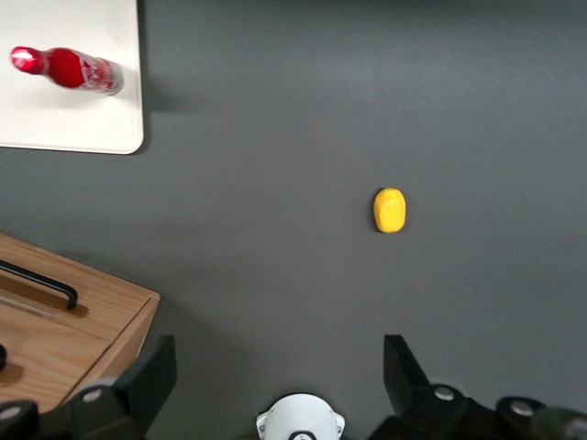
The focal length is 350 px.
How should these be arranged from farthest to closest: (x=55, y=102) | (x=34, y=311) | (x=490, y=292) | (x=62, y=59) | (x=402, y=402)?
(x=490, y=292)
(x=55, y=102)
(x=34, y=311)
(x=62, y=59)
(x=402, y=402)

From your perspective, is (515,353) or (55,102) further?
(515,353)

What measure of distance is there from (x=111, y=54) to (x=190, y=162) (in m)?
0.204

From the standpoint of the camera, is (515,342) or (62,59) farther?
(515,342)

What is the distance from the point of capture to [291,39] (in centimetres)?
55.6

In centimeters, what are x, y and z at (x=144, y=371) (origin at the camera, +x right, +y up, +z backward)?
(-4.9, -4.9, -11.2)

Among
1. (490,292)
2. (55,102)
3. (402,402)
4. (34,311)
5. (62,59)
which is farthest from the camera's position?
(490,292)

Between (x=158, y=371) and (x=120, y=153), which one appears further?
(x=120, y=153)

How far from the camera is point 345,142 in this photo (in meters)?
0.603

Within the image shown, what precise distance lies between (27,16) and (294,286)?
0.613 meters

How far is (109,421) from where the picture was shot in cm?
8.1

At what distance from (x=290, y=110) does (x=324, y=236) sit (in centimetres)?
22.8

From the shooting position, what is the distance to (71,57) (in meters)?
0.442

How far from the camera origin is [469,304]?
69.9 cm

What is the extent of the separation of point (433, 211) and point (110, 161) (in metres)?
0.574

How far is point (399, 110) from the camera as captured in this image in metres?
0.592

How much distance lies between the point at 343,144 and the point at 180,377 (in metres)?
0.567

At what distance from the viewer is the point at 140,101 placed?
0.572 meters

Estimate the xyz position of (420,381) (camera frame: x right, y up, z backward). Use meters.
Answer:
(0.037, -0.049, -0.105)

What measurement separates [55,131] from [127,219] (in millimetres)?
182

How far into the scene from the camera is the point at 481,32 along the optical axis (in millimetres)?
562

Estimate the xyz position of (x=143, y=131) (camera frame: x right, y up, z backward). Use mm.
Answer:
(-258, 148, -587)

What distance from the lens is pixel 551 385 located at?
0.761 metres
